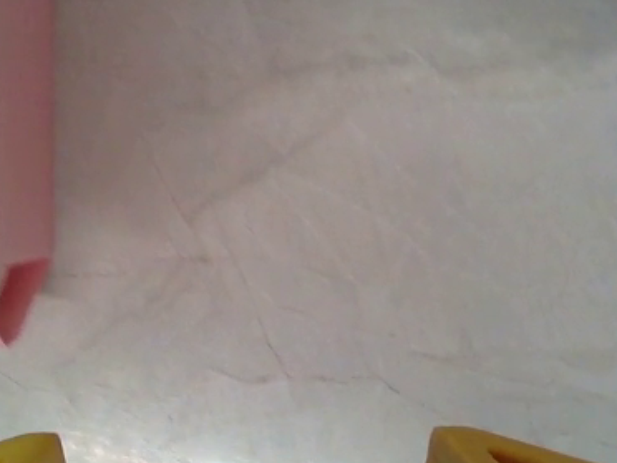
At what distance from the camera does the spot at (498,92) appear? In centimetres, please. 24.2 cm
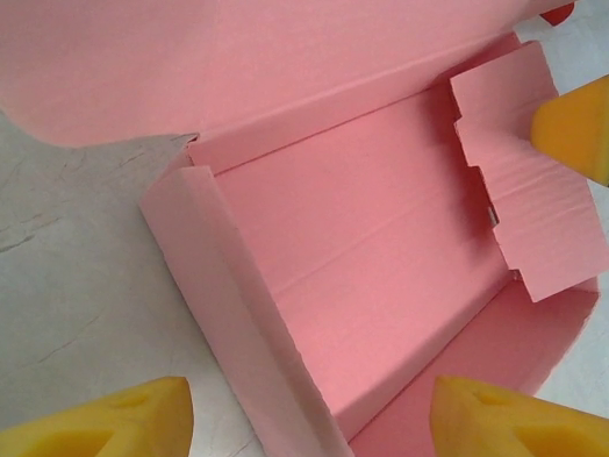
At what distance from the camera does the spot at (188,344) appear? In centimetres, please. 12.9 cm
